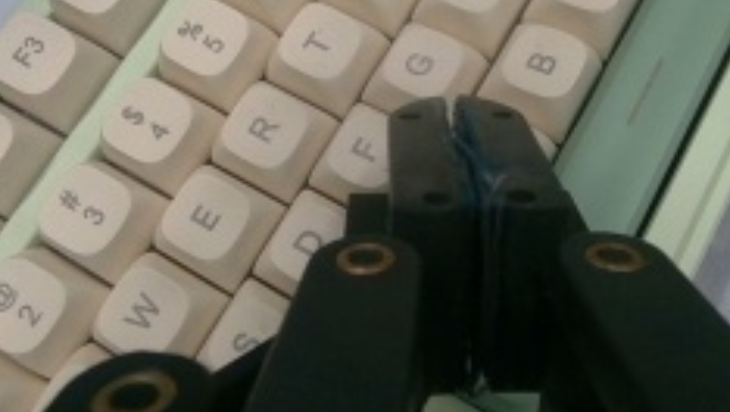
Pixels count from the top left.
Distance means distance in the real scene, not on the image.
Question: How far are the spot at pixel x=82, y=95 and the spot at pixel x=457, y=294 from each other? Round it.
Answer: 9cm

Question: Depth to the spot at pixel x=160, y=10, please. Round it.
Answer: 14cm

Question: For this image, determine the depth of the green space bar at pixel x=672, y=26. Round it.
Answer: 12cm

